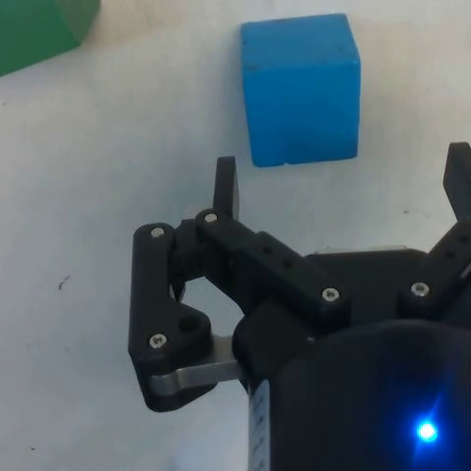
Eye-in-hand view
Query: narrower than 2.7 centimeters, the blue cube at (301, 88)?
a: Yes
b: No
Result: b
